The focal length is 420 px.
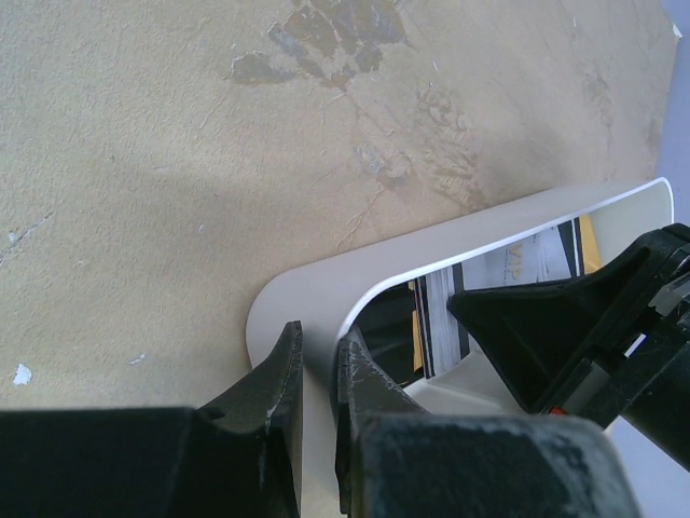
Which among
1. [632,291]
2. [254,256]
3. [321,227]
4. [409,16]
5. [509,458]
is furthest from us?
[409,16]

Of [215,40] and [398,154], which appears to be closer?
[215,40]

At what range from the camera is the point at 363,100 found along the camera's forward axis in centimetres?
22.9

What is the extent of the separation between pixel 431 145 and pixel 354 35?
0.082m

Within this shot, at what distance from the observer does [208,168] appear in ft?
0.587

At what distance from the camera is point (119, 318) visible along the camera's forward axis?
0.162 meters

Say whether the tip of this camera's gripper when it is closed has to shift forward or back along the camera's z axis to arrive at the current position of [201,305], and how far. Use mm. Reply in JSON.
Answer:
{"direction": "forward", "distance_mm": 34}

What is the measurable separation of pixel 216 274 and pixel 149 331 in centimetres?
3.6

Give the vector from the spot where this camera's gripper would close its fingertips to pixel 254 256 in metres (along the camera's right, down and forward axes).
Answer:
(-0.037, -0.028, 0.049)

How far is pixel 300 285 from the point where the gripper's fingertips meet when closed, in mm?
33

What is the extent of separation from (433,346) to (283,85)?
172mm

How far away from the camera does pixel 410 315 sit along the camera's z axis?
0.243 m

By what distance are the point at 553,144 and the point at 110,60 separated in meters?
0.347

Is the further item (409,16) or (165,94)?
(409,16)

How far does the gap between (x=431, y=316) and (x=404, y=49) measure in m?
0.160

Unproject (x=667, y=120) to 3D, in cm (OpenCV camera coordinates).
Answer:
(45.3, -20.3, 59.1)

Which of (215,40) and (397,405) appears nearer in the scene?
(397,405)

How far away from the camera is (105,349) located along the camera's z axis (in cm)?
16.0

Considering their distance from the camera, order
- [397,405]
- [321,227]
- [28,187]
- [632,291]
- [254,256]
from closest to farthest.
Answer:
[397,405]
[28,187]
[632,291]
[254,256]
[321,227]

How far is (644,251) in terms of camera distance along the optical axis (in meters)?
0.164

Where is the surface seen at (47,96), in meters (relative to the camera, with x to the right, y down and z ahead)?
(-0.103, -0.057, 0.141)

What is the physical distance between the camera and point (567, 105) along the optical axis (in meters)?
0.380

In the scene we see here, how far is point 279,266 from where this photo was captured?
0.206 meters

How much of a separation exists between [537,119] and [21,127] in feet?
1.143

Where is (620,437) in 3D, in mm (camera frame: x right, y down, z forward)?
(361, 233, 553)

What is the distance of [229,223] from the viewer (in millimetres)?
187

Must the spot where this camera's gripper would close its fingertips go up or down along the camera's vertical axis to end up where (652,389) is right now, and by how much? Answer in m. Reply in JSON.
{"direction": "down", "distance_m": 0.024}
